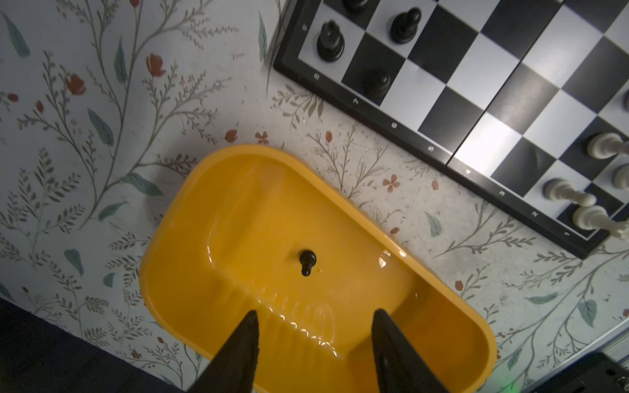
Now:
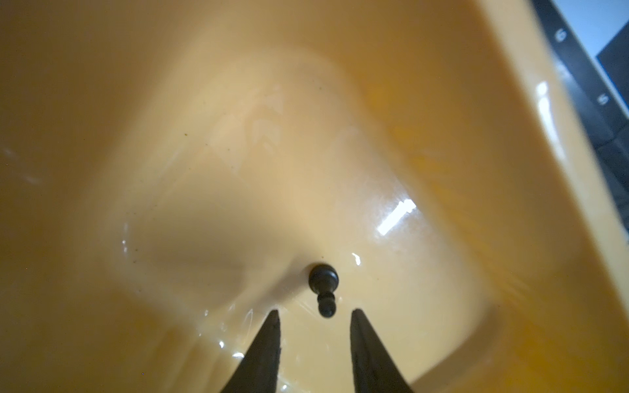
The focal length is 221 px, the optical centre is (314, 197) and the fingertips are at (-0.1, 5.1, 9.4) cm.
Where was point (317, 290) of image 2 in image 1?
[303, 262]
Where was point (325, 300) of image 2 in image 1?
[305, 267]
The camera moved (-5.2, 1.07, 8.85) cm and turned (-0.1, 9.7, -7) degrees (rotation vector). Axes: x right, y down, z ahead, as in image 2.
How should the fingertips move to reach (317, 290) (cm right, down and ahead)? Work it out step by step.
In image 1: (303, 262)
Lens distortion: small
Without the rotation = (303, 262) rotated by (0.1, -9.7, 7) degrees = (257, 259)
Parallax in x = 257 - 317 = -60 px
Pixels from centre = 257 - 314 = -57 px
Depth = (focal length * move right - pixels from centre * move ahead) / parallax = (221 * (-5.2) - (-57) * 8.85) / (-60) = (-1149.2 - (-504.45)) / (-60) = -644.75 / (-60) = 10.7 cm
Right of the camera ~ 0.2 cm
Down from the camera ~ 4.3 cm
From the fingertips = (right, down, depth) - fingertips = (0.2, 4.3, 10.7) - (-0.1, 5.1, 9.4) = (0.3, -0.8, 1.3) cm
Between the fingers? no
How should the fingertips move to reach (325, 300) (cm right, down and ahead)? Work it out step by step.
In image 1: (305, 267)
Lens distortion: small
Without the rotation = (305, 267) rotated by (0.1, -9.7, 7) degrees = (258, 264)
Parallax in x = 258 - 325 = -67 px
Pixels from centre = 258 - 314 = -56 px
Depth = (focal length * move right - pixels from centre * move ahead) / parallax = (221 * (-5.2) - (-56) * 8.85) / (-67) = (-1149.2 - (-495.6)) / (-67) = -653.6 / (-67) = 9.8 cm
Right of the camera ~ 0.5 cm
Down from the camera ~ 4.3 cm
From the fingertips = (right, down, depth) - fingertips = (0.5, 4.3, 9.8) - (-0.1, 5.1, 9.4) = (0.6, -0.8, 0.4) cm
Between the fingers? maybe
